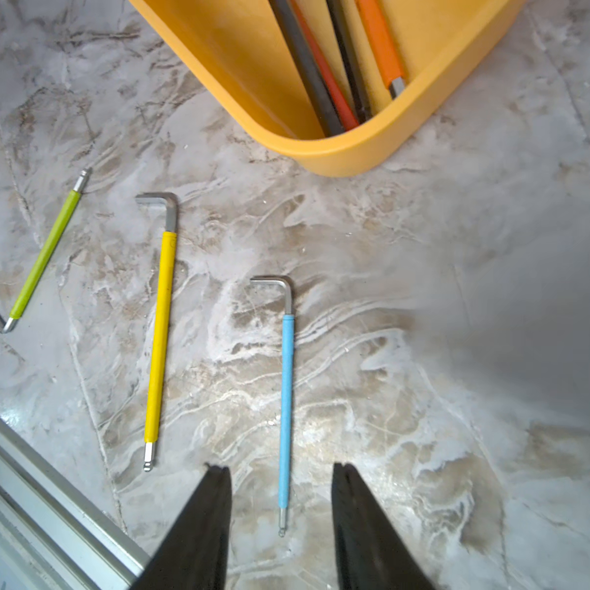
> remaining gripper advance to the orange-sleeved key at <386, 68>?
Around 148 mm
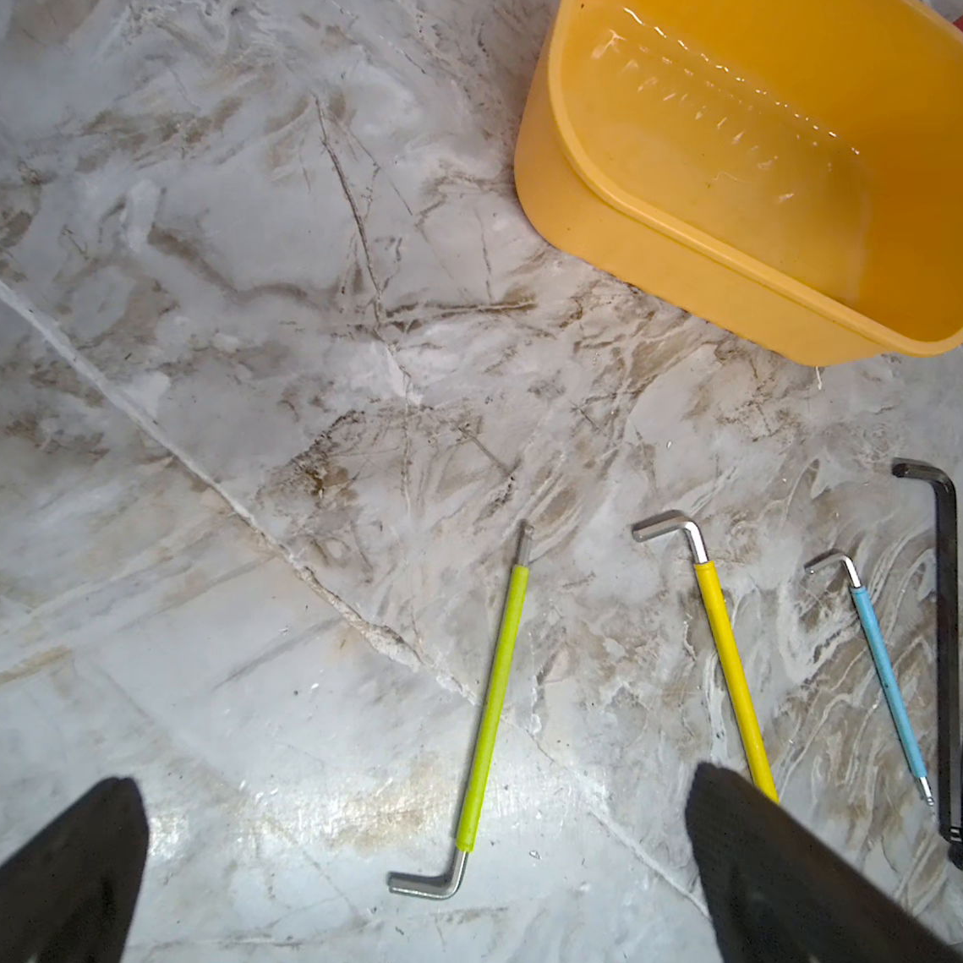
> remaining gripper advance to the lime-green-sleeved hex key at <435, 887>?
Around 89 mm
